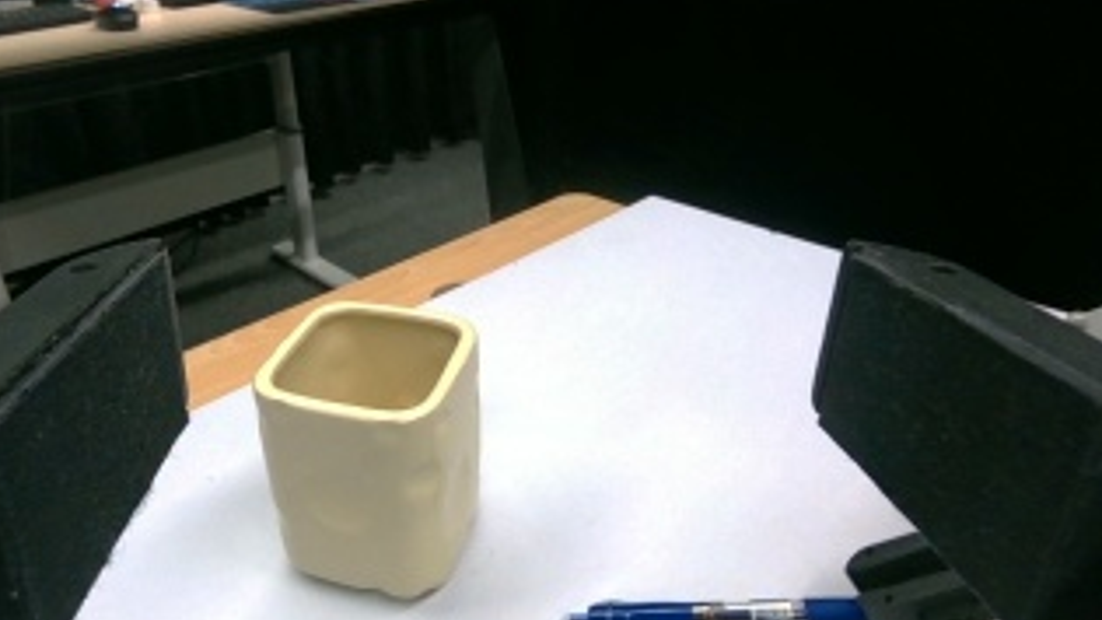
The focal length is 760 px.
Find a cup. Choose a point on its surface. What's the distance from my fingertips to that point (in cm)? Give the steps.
Where the fingertips would meet: pixel (481, 279), depth ≈ 10.8 cm
Cup: pixel (369, 380), depth ≈ 37.6 cm
Ahead = object depth − fingertip depth = 37.6 − 10.8 = 26.8 cm
Right of the fingertips ≈ -4.4 cm
Down from the fingertips ≈ 3.8 cm
Straight-line distance = √(ahead² + right² + down²) = √(26.8² + (-4.4)² + 3.8²) = 27.4 cm
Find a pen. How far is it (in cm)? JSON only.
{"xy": [788, 614], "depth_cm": 29.8}
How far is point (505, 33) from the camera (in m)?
1.582
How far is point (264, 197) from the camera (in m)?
2.447
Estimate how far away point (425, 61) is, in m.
2.690
